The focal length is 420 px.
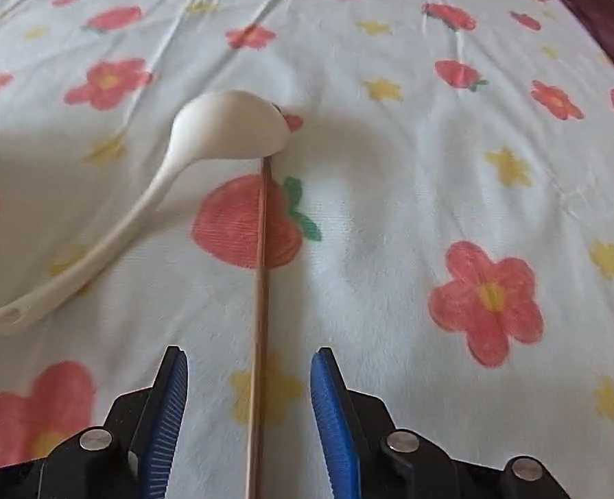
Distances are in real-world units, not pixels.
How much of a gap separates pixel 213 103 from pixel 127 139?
0.181 feet

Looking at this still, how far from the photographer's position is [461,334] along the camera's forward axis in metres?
0.156

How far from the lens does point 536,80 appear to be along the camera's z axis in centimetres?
26.4

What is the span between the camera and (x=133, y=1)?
296 mm

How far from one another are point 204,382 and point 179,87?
170 millimetres

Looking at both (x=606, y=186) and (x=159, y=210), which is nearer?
(x=159, y=210)

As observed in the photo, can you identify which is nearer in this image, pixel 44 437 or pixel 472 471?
pixel 472 471

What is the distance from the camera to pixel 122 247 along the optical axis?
0.165 metres

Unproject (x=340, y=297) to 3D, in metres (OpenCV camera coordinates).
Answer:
(0.013, 0.018, 0.161)

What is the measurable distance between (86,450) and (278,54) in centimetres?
24.5

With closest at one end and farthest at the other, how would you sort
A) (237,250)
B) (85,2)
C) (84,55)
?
(237,250) → (84,55) → (85,2)

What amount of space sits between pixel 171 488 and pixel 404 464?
0.280 feet

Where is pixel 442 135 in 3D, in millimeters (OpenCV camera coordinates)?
(74, -61, 216)

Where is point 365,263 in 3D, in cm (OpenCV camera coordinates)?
(2.4, 0.6, 17.0)

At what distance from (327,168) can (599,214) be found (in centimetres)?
15.8

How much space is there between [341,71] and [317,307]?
0.155 metres

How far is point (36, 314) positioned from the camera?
14.4 centimetres

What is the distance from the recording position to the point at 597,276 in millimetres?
175

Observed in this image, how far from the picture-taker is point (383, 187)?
192mm

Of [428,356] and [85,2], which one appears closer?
[428,356]

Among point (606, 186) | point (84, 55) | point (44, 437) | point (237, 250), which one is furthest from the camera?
point (84, 55)

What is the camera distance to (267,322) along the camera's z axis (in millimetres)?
153

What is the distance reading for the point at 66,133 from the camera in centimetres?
20.2
